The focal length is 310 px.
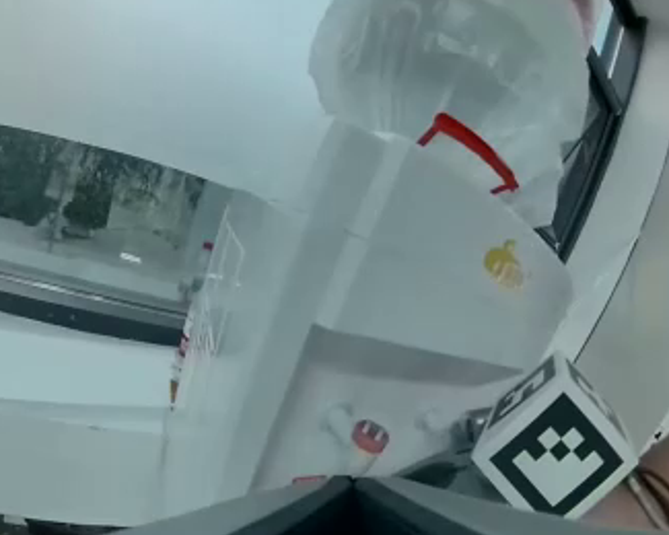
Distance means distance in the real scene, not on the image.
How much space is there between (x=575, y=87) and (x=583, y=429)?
0.321 meters

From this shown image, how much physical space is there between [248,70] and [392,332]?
70.7cm

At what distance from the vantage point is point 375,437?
0.633ft

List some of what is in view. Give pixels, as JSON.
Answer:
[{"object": "water dispenser", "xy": [414, 322]}]

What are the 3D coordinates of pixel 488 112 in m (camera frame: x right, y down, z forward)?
(0.123, -0.131, 0.233)

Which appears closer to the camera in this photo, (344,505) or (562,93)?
(344,505)

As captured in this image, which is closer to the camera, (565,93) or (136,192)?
(565,93)

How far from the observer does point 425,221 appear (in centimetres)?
16.4

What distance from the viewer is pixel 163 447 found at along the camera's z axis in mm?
443

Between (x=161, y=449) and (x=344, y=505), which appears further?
(x=161, y=449)

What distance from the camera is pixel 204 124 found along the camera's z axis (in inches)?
25.71

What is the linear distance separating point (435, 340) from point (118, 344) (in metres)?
0.710

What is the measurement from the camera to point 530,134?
0.256 metres

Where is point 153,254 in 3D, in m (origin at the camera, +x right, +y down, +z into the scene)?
(-0.471, -0.047, 0.762)

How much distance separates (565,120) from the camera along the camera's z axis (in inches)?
10.60

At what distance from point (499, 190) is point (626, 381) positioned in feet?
3.920

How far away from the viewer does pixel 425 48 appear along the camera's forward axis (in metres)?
0.222

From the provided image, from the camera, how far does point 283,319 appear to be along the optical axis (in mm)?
162
